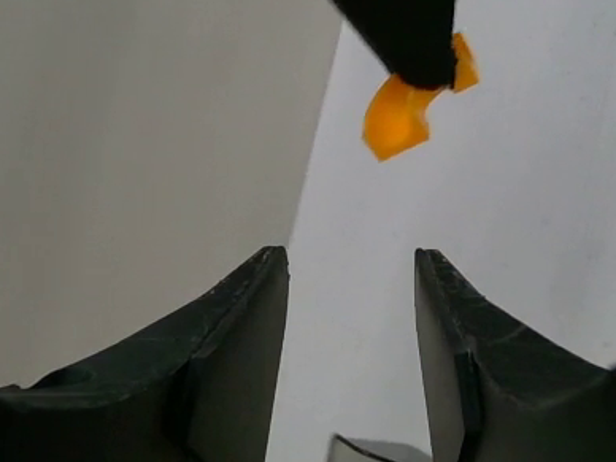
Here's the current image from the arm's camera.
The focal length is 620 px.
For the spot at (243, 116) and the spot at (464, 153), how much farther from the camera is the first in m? 0.196 metres.
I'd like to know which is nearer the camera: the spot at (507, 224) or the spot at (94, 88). The spot at (507, 224).
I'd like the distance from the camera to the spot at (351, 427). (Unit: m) 0.523 metres.
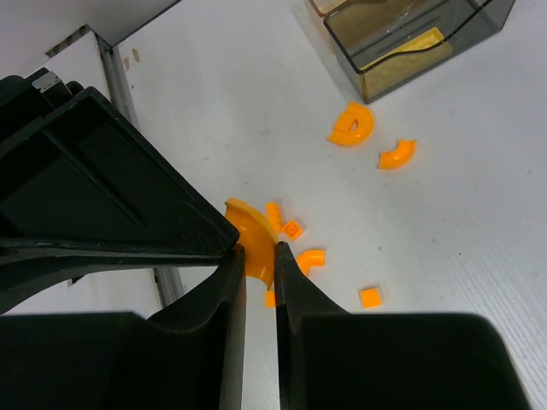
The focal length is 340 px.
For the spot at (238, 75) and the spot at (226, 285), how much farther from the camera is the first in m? 0.340 metres.
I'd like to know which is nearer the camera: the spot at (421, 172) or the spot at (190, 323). The spot at (190, 323).
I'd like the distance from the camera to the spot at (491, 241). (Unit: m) 0.296 metres.
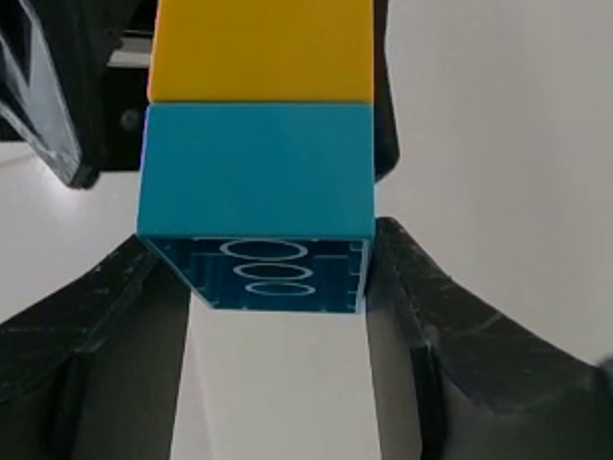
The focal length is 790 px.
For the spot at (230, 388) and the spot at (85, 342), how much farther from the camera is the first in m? 0.536 metres.
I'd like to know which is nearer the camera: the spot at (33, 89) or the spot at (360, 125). The spot at (360, 125).
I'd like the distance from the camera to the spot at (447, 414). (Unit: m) 0.065 metres.
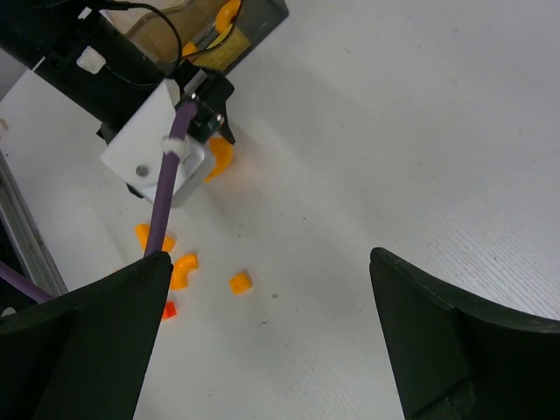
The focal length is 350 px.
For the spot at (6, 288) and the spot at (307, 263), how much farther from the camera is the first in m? 0.121 metres.
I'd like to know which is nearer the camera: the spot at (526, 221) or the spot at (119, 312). The spot at (119, 312).
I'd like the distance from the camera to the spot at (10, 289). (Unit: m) 0.440 metres.
